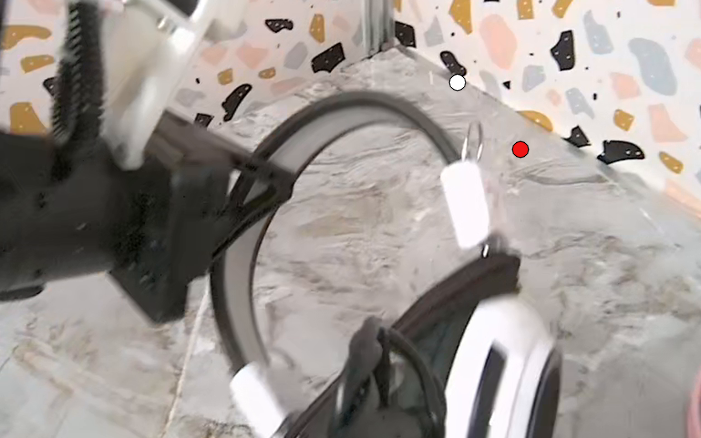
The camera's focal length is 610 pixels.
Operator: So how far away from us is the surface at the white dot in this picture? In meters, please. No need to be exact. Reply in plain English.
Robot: 0.79 m, roughly.
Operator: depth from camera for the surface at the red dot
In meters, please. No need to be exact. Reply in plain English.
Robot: Depth: 0.67 m.
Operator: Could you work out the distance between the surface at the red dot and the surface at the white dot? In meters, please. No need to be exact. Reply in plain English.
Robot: ~0.16 m
